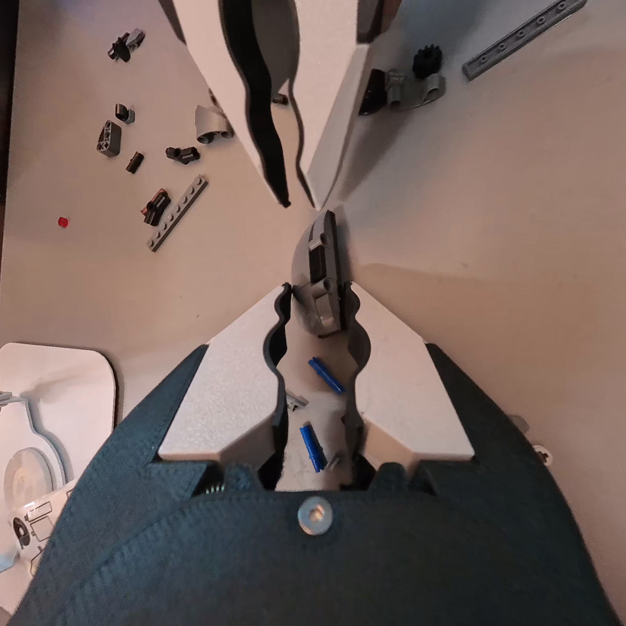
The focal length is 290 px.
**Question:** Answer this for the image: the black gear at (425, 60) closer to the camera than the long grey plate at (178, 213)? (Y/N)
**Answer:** Y

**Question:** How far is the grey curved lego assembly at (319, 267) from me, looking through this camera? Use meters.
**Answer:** 0.137

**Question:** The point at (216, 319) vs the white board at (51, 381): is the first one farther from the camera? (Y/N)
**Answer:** N

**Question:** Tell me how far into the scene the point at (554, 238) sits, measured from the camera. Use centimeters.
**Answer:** 12.1

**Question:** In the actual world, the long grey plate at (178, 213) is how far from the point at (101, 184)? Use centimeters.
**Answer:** 9.5

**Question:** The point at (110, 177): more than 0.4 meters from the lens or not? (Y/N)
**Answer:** N

